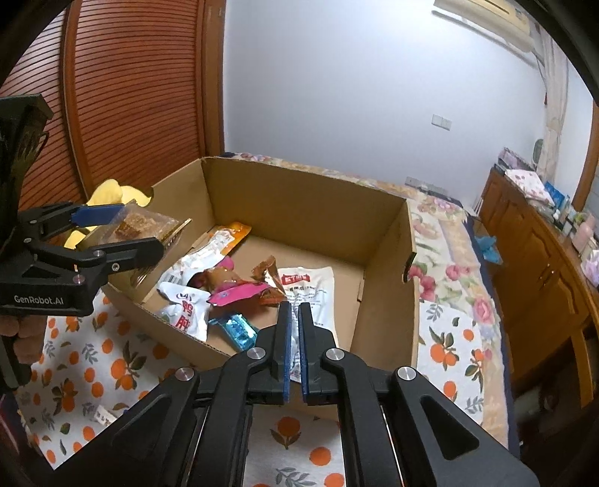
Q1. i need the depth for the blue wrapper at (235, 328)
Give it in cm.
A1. In this image, the depth of the blue wrapper at (235, 328) is roughly 22.7 centimetres.

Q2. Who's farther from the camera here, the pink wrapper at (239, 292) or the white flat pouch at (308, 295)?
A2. Of the pink wrapper at (239, 292) and the white flat pouch at (308, 295), the one sitting further away is the white flat pouch.

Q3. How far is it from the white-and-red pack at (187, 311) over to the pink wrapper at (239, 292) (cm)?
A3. Between the white-and-red pack at (187, 311) and the pink wrapper at (239, 292), the distance is 7.1 centimetres.

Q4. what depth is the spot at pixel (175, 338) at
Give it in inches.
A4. The range from the camera to the spot at pixel (175, 338) is 5.5 inches.

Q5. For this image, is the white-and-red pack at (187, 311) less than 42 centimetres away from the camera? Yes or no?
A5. yes

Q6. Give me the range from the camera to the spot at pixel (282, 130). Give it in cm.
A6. In this image, the depth of the spot at pixel (282, 130) is roughly 191.4 centimetres.

